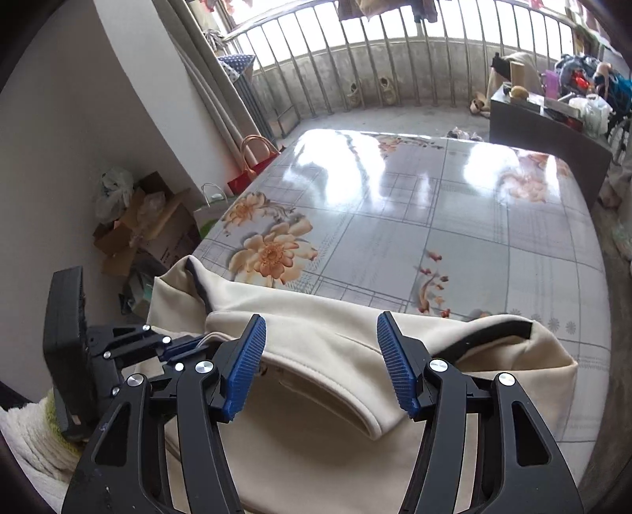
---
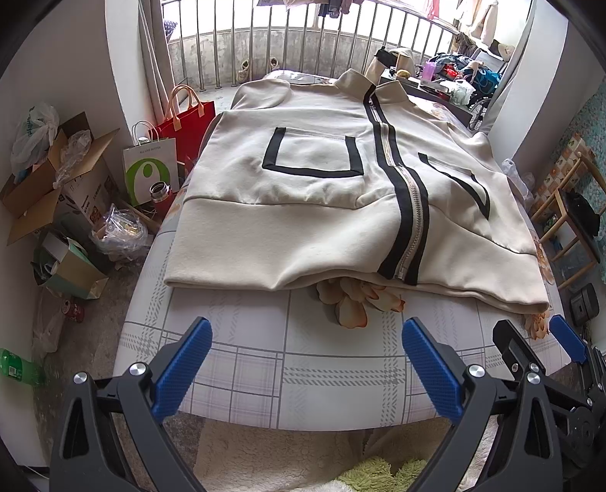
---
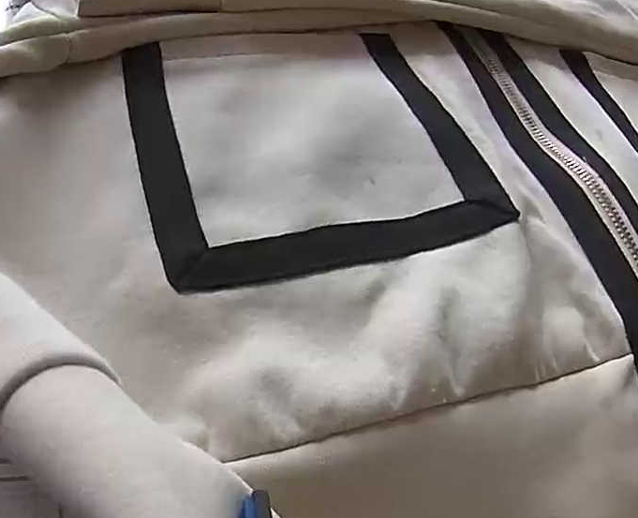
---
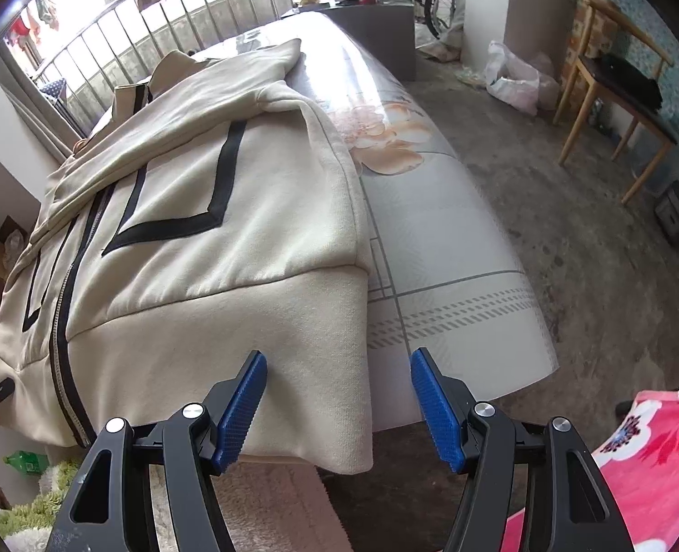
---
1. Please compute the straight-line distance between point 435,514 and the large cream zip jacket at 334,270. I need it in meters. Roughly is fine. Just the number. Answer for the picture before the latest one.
0.08
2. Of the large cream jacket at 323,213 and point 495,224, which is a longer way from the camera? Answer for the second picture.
point 495,224
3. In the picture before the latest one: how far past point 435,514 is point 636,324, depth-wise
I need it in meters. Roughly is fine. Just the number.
0.03
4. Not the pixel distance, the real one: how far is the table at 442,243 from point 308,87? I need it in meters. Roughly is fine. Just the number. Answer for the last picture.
0.22
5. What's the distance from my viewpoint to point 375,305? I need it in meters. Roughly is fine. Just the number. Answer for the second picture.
0.19
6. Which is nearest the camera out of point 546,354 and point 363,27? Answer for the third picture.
point 546,354
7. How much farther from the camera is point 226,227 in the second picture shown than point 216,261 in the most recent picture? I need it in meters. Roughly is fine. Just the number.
0.07
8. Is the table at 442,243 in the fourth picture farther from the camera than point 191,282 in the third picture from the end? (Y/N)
N.
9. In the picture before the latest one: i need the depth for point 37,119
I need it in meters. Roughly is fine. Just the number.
0.19
